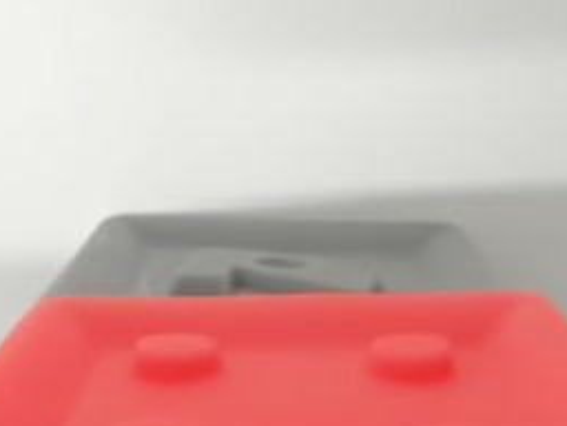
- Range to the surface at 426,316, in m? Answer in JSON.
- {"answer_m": 0.11}
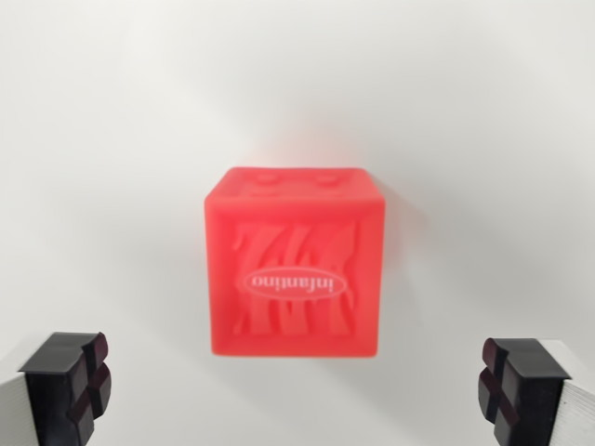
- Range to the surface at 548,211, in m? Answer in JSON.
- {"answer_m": 0.20}
